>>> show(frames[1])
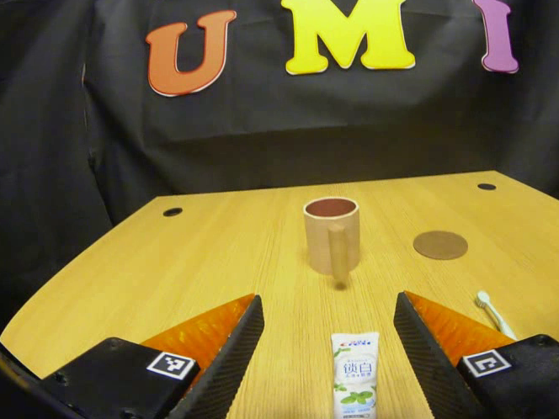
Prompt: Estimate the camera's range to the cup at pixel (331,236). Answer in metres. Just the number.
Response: 0.302

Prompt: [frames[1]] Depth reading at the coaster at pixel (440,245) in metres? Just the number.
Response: 0.347

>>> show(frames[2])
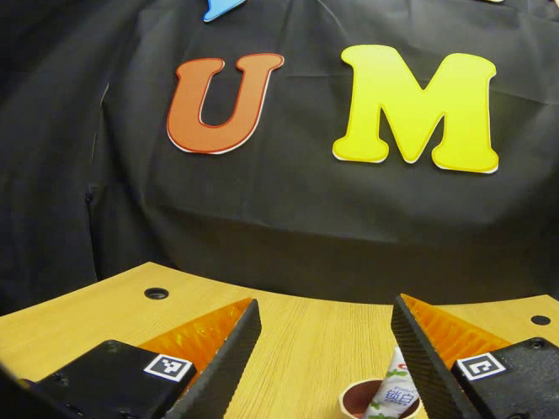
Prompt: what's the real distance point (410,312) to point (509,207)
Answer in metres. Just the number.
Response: 0.493

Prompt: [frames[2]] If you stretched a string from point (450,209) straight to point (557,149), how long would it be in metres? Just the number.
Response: 0.325

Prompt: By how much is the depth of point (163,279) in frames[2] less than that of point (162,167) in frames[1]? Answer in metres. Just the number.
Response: 0.201

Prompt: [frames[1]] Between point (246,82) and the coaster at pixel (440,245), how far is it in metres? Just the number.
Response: 0.612

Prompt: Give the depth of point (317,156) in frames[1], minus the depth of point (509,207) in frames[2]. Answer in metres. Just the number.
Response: 0.274

